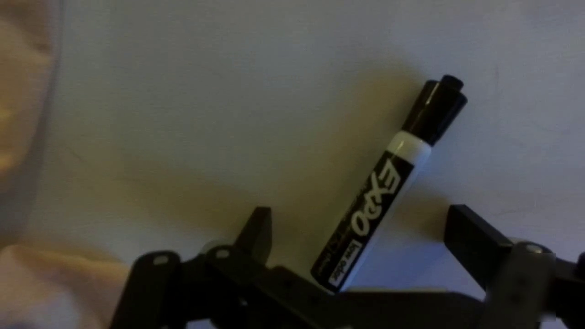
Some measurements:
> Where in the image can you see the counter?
column 183, row 114
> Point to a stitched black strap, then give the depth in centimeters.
This image doesn't seem to have a stitched black strap in it.
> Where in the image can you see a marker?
column 380, row 193
